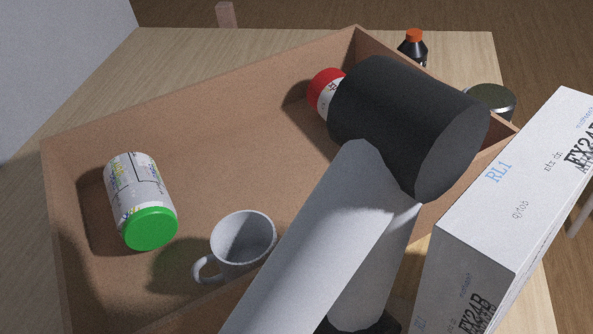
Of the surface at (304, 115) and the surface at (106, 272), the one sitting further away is the surface at (304, 115).
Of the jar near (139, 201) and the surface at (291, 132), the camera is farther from the surface at (291, 132).
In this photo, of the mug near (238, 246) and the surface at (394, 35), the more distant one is the surface at (394, 35).
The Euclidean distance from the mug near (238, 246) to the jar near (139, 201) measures 0.15 m.
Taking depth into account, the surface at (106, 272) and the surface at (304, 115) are 0.44 m apart.
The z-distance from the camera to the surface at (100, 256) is 0.62 m.
